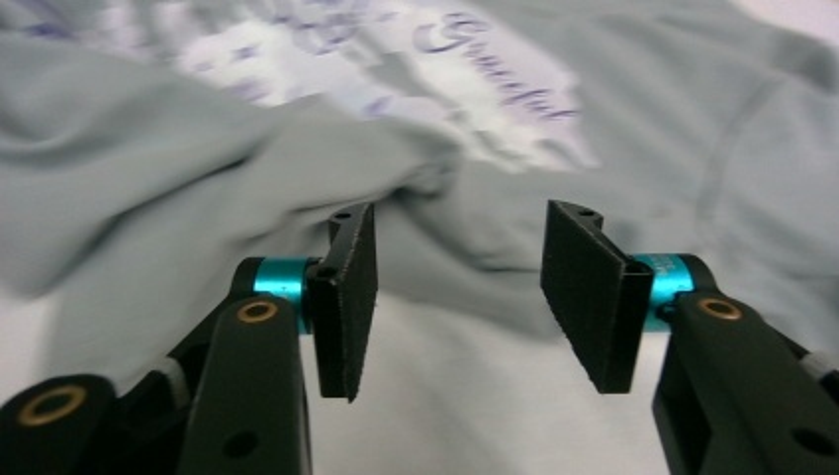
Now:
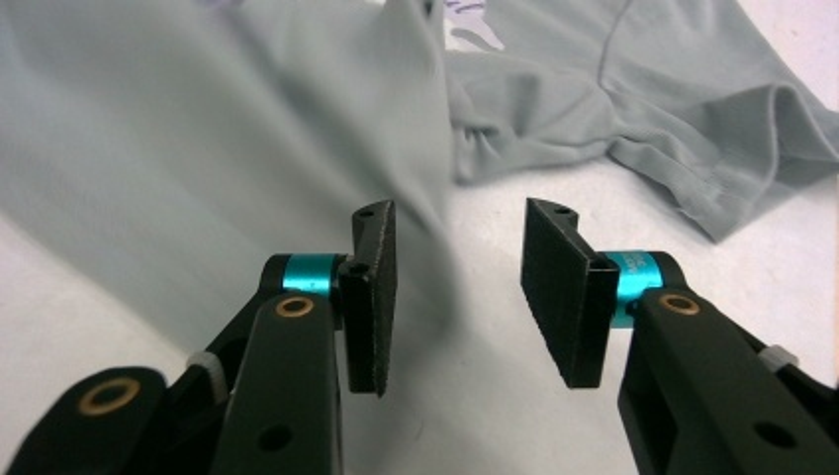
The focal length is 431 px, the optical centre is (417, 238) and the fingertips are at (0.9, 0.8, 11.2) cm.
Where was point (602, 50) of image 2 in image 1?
[706, 175]
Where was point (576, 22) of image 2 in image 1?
[679, 138]
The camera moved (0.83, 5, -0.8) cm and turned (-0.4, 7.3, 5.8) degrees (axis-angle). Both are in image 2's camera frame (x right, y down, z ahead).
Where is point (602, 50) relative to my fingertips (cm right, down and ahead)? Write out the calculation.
Same point in image 1: (706, 175)
Lens distortion: small
With the camera's turn undone = (706, 175) rotated by (0.4, -7.3, -5.8) degrees = (625, 152)
Disparity in y = 152 − 50 = 102 px
Pixels from centre = 152 − 238 = -86 px
Depth = (focal length × move down − pixels from centre × move ahead) ÷ disparity = (431 × 5 − (-86) × (-0.8)) ÷ 102 = (2155 − 68.8) ÷ 102 = 2086.2 ÷ 102 = 20.5 cm
Right of the camera = (x − centre x) × depth ÷ focal length = (602 − 417) × 20.5 ÷ 431 = 8.8 cm
Down from the camera = (y − centre y) × depth ÷ focal length = (50 − 238) × 20.5 ÷ 431 = -8.9 cm
Offset = (right, down, depth) − fingertips = (8.8, -8.9, 20.5) − (0.9, 0.8, 11.2) = (7.9, -9.7, 9.3) cm
Between the fingers? no
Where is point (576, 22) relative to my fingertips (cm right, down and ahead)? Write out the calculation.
Same point in image 1: (679, 138)
Lens distortion: small
With the camera's turn undone = (679, 138) rotated by (0.4, -7.3, -5.8) degrees = (599, 120)
Disparity in y = 120 − 22 = 98 px
Pixels from centre = 120 − 238 = -118 px
Depth = (focal length × move down − pixels from centre × move ahead) ÷ disparity = (431 × 5 − (-118) × (-0.8)) ÷ 98 = (2155 − 94.4) ÷ 98 = 2060.6 ÷ 98 = 21.0 cm
Right of the camera ≈ 7.9 cm
Down from the camera ≈ -10.6 cm
Offset = (right, down, depth) − fingertips = (7.9, -10.6, 21.0) − (0.9, 0.8, 11.2) = (7.0, -11.4, 9.8) cm
Between the fingers? no
